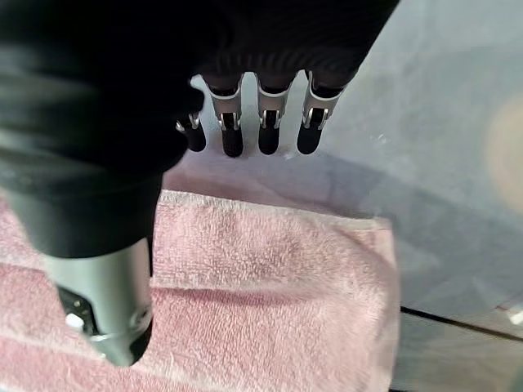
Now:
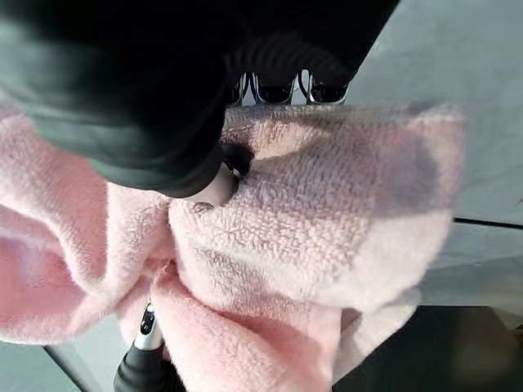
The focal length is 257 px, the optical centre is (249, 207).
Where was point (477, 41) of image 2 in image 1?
[482, 142]
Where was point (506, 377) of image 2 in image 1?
out of view
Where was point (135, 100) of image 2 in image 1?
on the gripper
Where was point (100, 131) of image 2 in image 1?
moved
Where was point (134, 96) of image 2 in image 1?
on the gripper
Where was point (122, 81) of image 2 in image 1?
on the gripper
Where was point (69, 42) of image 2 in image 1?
on the gripper
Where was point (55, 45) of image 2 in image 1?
on the gripper
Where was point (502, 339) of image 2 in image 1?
out of view
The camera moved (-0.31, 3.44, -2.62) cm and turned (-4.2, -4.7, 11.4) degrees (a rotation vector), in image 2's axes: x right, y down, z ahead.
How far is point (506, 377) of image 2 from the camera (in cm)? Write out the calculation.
Same point in image 1: out of view, so can't triangulate
Depth ≈ 41.1 cm
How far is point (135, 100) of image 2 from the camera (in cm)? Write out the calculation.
Same point in image 1: it moves with the camera, so can't triangulate
Depth ≈ 5.2 cm
